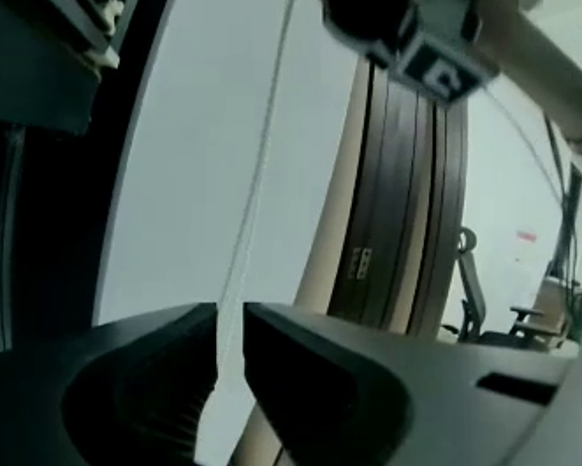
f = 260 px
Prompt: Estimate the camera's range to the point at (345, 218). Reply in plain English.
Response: From the lens, the point at (345, 218) is about 454mm away.

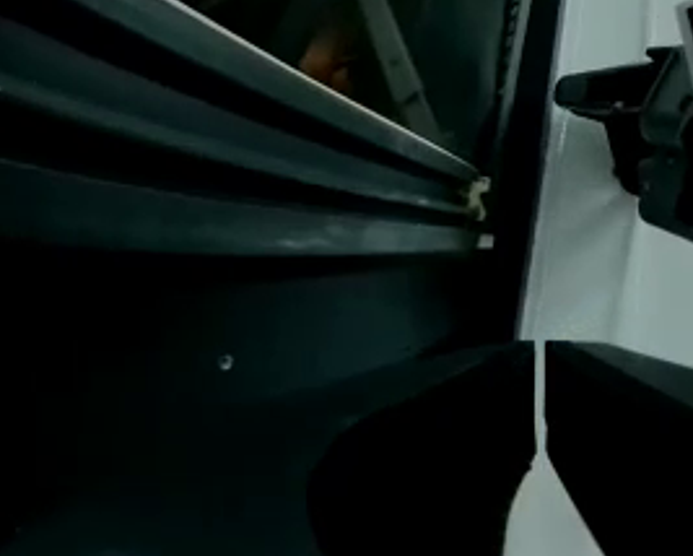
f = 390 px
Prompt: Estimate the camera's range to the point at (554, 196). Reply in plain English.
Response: From the lens, the point at (554, 196) is about 298mm away.

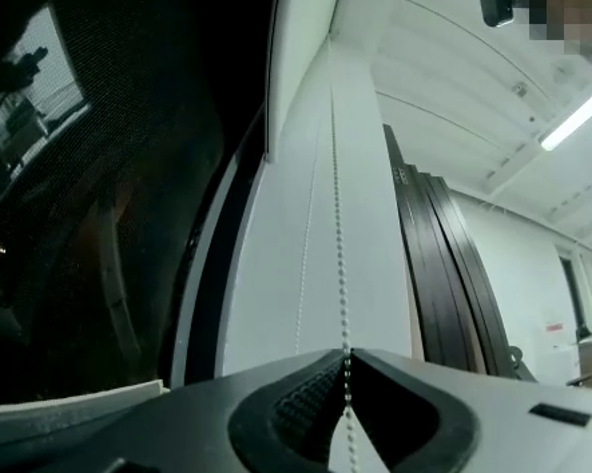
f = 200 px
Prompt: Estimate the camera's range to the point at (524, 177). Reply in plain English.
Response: From the lens, the point at (524, 177) is about 1392mm away.

